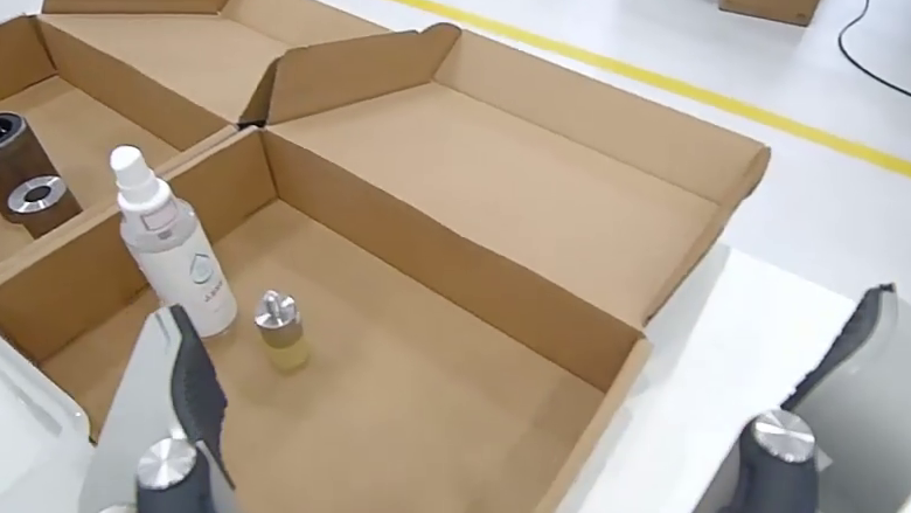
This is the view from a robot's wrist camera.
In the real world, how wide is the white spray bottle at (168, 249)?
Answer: 4.1 centimeters
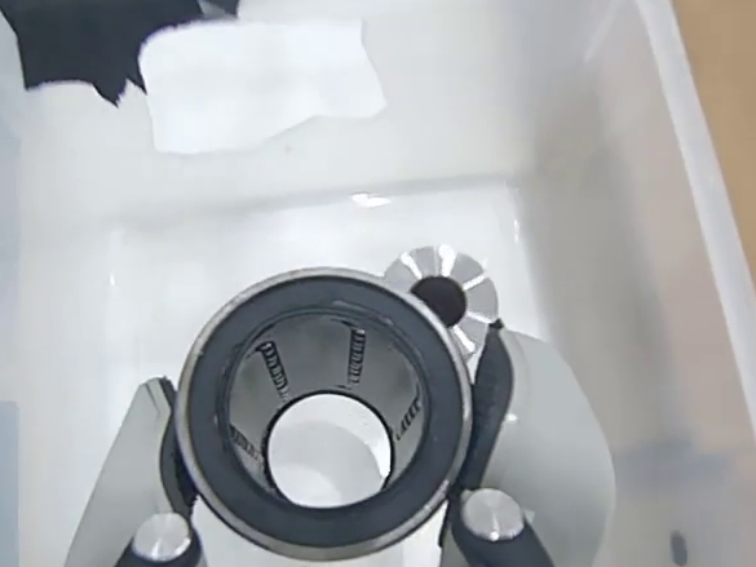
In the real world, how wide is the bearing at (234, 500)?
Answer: 5.1 centimeters
